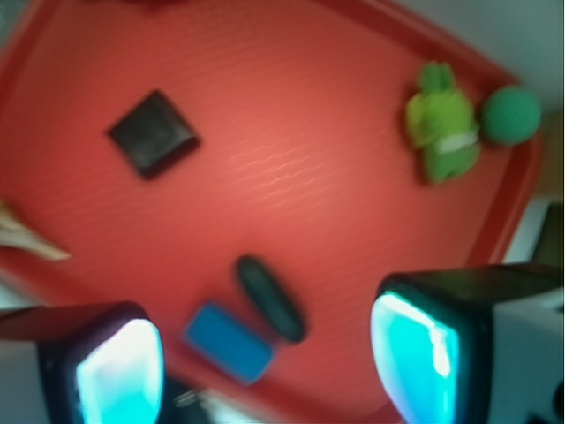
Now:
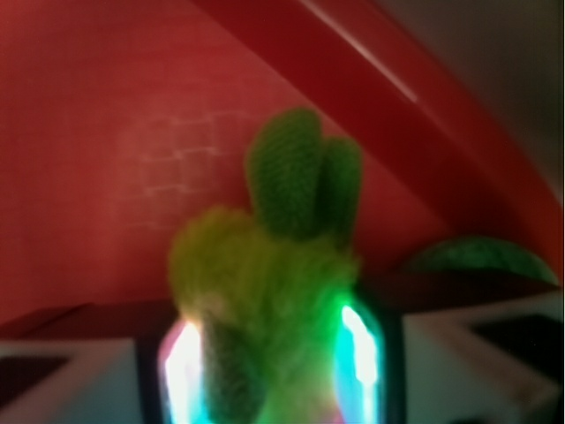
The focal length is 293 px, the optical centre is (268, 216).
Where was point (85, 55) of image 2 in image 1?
[343, 71]
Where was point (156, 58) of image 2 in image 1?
[364, 69]
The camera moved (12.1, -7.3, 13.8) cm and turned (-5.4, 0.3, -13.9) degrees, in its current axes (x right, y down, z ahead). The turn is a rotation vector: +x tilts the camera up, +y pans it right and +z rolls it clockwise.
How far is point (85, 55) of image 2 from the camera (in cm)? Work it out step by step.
Match in image 1: (343, 71)
Lens distortion: too large to triangulate
Depth ≈ 6.2 cm
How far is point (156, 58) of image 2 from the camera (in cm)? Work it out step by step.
Match in image 1: (364, 69)
Lens distortion: small
With the camera's turn undone = (364, 69) rotated by (5.4, -0.3, 13.9) degrees = (405, 62)
Parallax in x = 405 - 156 = 249 px
Pixels from centre = 405 - 268 = 137 px
Depth = (focal length * move right - pixels from centre * move ahead) / parallax = (293 * 12.1 - 137 * 13.8) / 249 = (3545.3 - 1890.6) / 249 = 1654.7 / 249 = 6.6 cm
